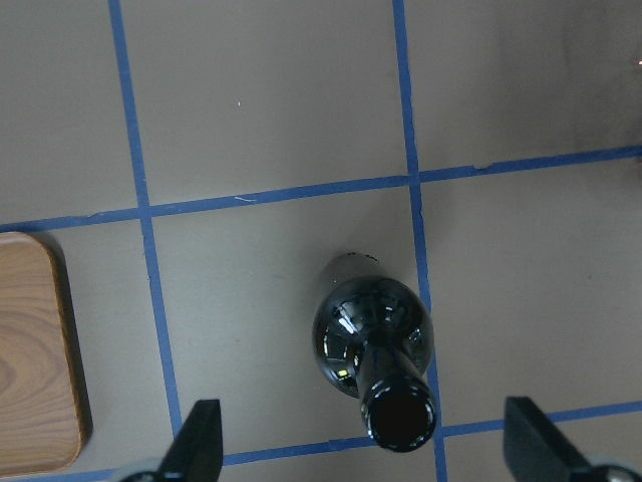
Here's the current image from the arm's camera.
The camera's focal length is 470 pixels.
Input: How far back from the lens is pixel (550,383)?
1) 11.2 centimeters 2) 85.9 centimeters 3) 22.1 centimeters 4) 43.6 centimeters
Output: 4) 43.6 centimeters
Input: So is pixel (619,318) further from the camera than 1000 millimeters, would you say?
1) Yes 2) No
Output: 2) No
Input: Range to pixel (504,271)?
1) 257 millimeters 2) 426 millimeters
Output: 2) 426 millimeters
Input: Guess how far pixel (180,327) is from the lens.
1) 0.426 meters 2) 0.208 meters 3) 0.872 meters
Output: 1) 0.426 meters
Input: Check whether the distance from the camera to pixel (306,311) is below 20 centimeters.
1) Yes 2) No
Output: 2) No
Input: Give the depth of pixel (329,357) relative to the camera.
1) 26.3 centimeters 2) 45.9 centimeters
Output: 1) 26.3 centimeters
